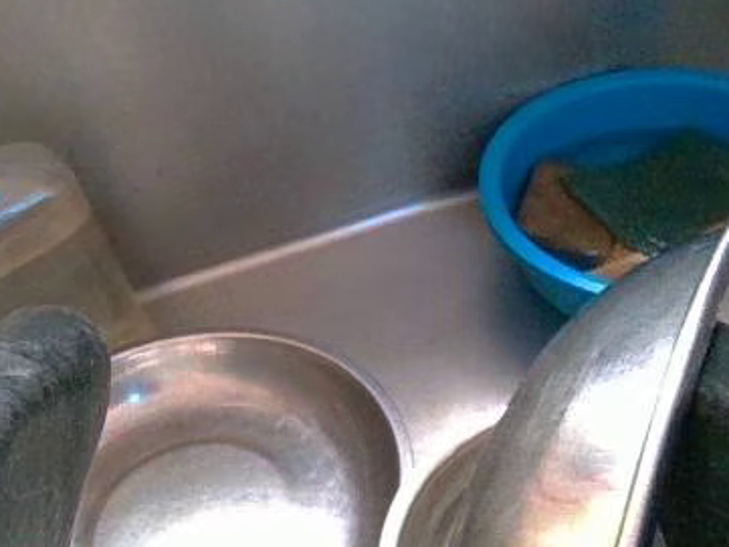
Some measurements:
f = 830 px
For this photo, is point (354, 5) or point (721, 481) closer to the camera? point (721, 481)
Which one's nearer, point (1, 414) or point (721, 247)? point (1, 414)
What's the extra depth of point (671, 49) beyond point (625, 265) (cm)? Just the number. 6.1
